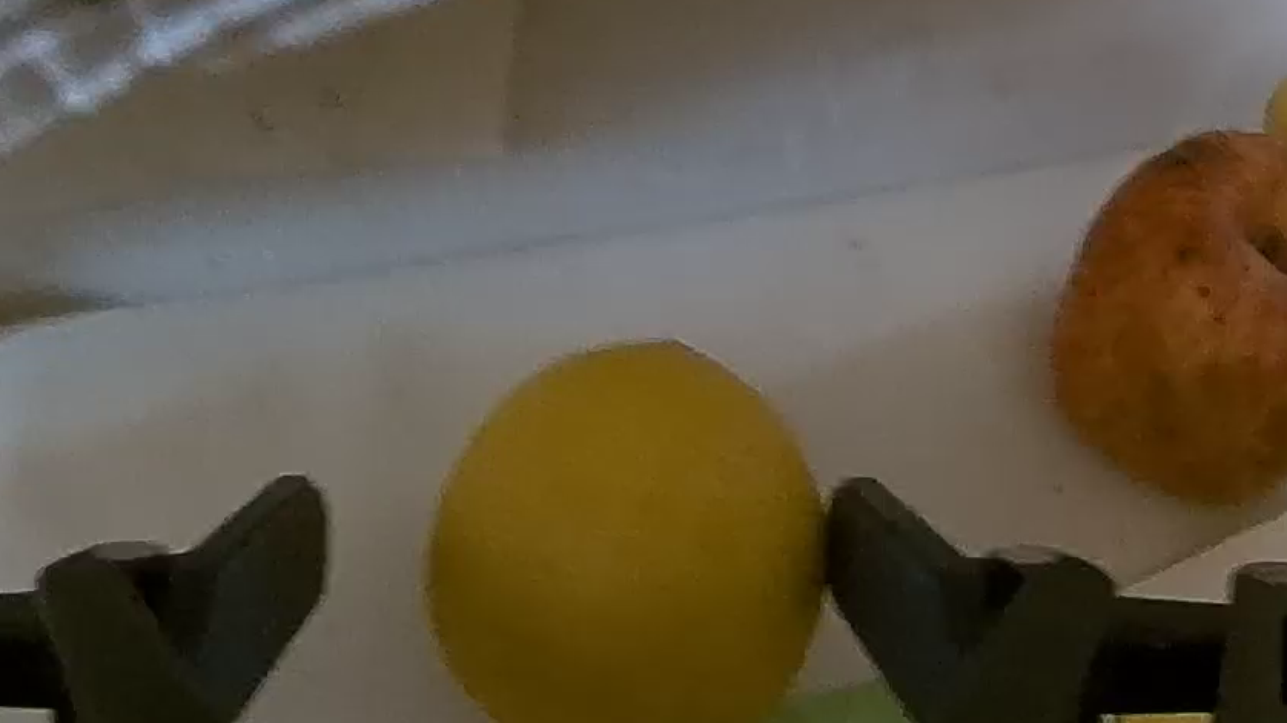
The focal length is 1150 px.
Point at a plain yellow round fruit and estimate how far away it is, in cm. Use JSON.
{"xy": [625, 565], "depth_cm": 13.6}
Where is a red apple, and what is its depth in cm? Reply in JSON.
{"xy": [1223, 316], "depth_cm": 16.6}
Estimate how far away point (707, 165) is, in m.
0.215
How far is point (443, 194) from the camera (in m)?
0.207
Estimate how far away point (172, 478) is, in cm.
19.1
